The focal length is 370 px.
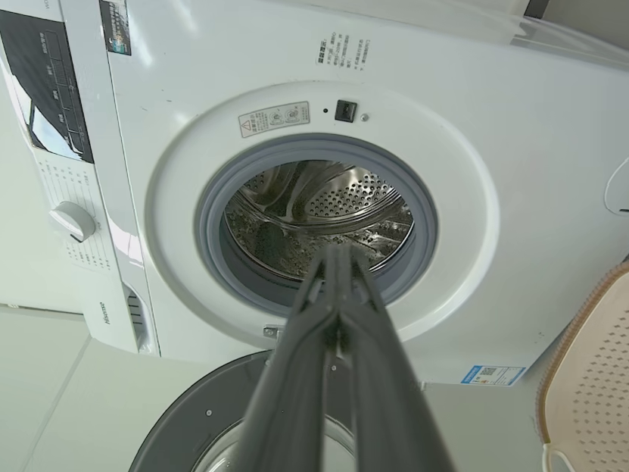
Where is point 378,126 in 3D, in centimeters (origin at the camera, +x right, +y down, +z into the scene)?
(7.3, -12.5, 42.4)

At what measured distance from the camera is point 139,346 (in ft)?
2.222

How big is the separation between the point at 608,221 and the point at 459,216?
0.666 ft

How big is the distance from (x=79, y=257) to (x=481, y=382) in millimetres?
756

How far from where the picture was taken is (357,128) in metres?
0.428

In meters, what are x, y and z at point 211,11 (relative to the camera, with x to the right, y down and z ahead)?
(-0.094, -0.204, 0.343)

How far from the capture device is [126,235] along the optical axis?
527 millimetres

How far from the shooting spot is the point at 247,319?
654 mm

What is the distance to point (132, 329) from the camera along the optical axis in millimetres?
651

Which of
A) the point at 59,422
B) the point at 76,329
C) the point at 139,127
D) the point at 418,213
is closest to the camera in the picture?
the point at 139,127

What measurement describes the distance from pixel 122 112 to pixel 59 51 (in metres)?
0.078

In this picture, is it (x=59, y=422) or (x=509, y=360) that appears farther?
(x=59, y=422)

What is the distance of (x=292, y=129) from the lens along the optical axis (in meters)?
0.432

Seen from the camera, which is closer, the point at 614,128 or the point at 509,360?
the point at 614,128

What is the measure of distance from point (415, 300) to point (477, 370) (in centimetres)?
24.1

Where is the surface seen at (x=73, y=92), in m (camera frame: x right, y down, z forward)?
(-0.257, -0.153, 0.406)

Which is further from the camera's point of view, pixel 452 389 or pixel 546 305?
pixel 452 389

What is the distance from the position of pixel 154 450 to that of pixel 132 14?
561mm

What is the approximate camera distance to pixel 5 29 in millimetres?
377

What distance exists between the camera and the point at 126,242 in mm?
534

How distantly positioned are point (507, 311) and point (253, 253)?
0.438m

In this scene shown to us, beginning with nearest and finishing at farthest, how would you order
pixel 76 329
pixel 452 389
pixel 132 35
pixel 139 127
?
1. pixel 132 35
2. pixel 139 127
3. pixel 452 389
4. pixel 76 329

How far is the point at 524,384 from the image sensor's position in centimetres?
77.0
